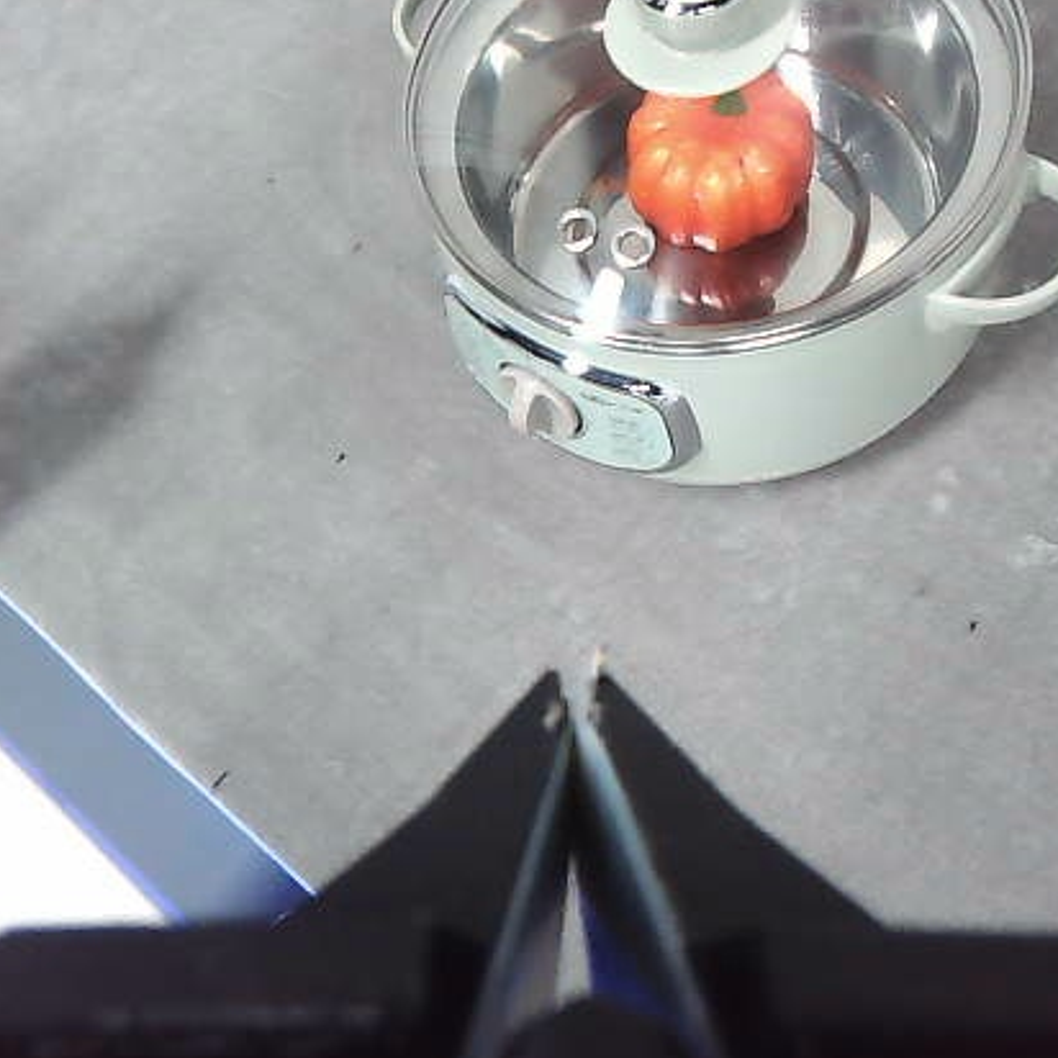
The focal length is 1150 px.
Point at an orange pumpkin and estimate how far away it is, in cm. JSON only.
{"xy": [722, 157], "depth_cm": 46.7}
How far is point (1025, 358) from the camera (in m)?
0.53
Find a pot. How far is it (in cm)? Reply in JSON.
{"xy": [738, 391], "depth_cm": 42.5}
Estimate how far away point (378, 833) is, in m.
0.49
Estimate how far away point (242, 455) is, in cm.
57.4
